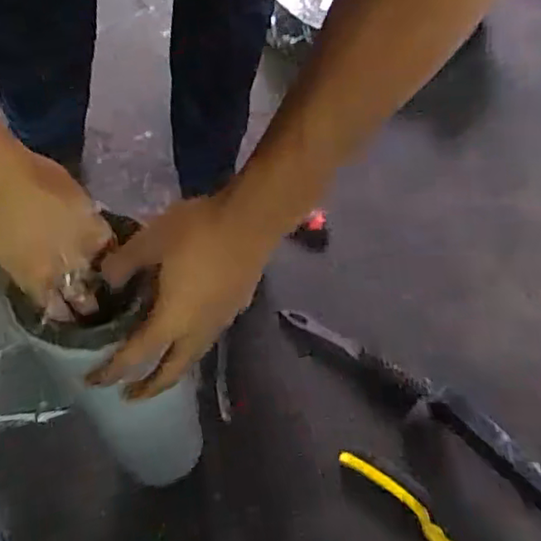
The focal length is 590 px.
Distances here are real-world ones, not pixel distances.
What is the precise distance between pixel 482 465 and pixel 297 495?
0.27 metres

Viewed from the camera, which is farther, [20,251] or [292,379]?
[292,379]

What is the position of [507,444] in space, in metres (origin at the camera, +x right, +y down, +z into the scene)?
(0.311, 0.227, 0.812)

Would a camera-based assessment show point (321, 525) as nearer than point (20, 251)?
No

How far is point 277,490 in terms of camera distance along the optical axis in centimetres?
87.6

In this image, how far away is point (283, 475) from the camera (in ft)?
2.90

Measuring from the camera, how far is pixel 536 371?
103.2 centimetres

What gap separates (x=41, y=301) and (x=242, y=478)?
549mm

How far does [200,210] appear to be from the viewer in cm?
37.1

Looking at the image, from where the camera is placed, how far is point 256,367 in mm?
929

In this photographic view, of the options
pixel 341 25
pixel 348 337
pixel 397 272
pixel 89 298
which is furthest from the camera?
pixel 397 272

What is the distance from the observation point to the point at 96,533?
0.84 meters

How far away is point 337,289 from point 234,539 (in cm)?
40.3

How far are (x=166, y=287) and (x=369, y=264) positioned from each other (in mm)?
721

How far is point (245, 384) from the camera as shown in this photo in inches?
36.15

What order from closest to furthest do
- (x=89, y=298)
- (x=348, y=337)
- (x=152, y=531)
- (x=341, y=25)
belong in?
(x=341, y=25) → (x=89, y=298) → (x=152, y=531) → (x=348, y=337)

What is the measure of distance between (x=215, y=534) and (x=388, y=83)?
71.8cm

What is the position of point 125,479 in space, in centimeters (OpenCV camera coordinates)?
(-21.1, 30.0, 86.8)

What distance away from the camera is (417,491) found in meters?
0.88

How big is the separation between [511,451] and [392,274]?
37.3 centimetres

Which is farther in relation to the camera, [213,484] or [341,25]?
[213,484]

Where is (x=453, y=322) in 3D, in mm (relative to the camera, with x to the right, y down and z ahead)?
(332, 93, 1100)

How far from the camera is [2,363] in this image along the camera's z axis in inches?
35.18
